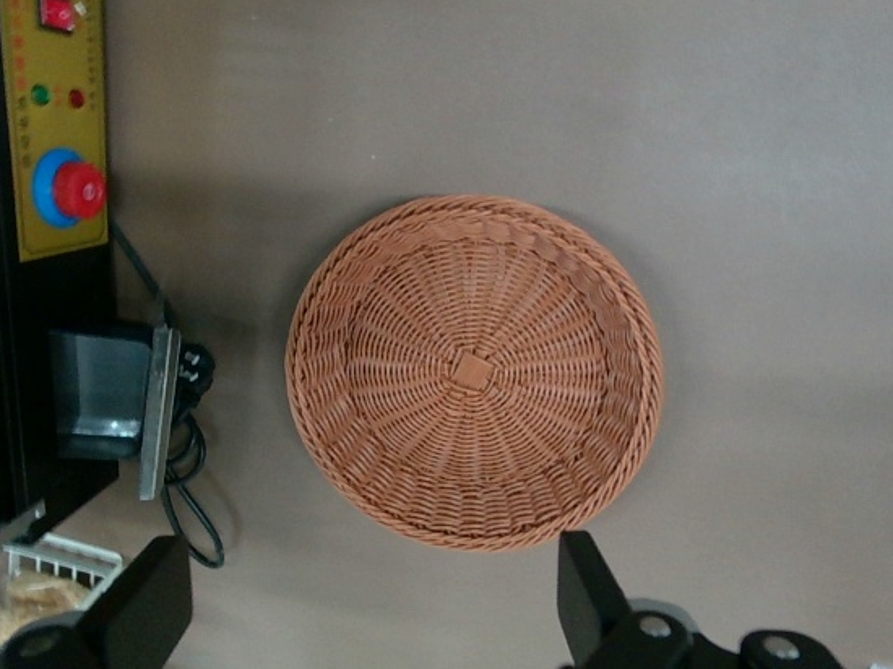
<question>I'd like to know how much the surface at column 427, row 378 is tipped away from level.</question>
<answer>2 degrees</answer>
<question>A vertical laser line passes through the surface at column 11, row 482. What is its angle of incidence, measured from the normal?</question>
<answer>48 degrees</answer>
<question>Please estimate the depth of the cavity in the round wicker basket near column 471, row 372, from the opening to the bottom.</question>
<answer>0.045 m</answer>
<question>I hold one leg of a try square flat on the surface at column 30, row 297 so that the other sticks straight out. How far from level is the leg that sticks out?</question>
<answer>0 degrees</answer>
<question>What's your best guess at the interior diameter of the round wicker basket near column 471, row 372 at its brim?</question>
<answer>0.274 m</answer>
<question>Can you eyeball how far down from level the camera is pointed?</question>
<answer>72 degrees</answer>
